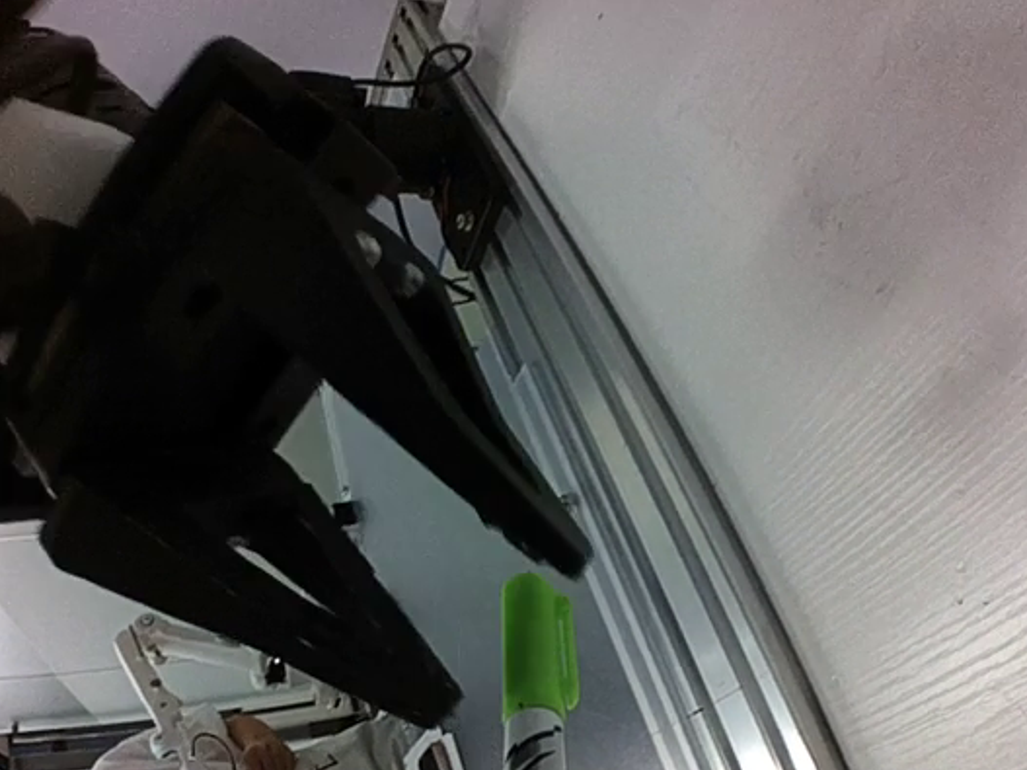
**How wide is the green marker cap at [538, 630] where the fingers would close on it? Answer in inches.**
0.5 in.

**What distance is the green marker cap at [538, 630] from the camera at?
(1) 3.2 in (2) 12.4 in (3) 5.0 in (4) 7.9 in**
3

